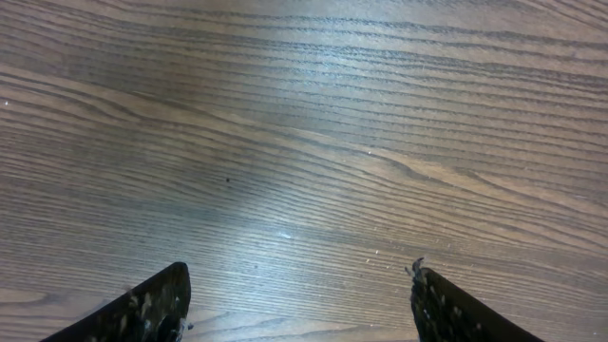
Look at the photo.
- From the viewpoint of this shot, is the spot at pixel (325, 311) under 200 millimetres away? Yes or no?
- no
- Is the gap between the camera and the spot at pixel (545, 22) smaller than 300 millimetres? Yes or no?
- yes
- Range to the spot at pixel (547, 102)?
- 232 millimetres
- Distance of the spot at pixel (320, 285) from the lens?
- 262 millimetres
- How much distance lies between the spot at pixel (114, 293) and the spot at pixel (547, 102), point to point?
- 363 millimetres
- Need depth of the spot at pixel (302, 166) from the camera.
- 223 millimetres
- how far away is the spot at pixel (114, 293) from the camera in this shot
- 238 millimetres
